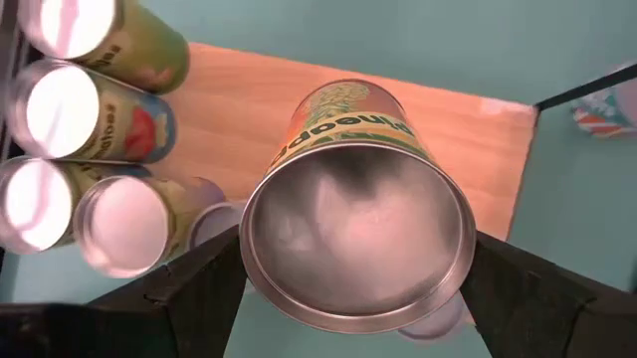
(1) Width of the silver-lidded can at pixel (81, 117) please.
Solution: 6.0 centimetres
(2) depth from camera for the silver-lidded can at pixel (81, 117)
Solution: 21.0 centimetres
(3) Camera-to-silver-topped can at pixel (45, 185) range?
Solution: 21.5 centimetres
